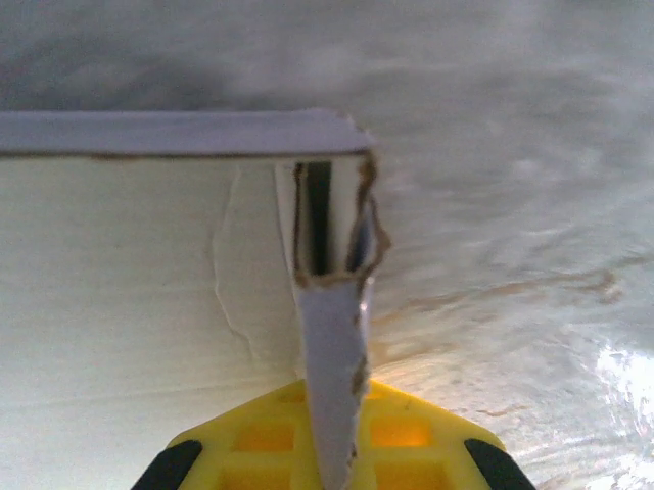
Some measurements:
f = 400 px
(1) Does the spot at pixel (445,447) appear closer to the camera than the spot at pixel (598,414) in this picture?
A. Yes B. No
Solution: A. Yes
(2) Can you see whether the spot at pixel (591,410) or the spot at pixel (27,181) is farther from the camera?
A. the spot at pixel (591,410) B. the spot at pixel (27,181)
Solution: A. the spot at pixel (591,410)
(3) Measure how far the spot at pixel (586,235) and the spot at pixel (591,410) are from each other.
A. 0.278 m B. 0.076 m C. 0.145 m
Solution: B. 0.076 m
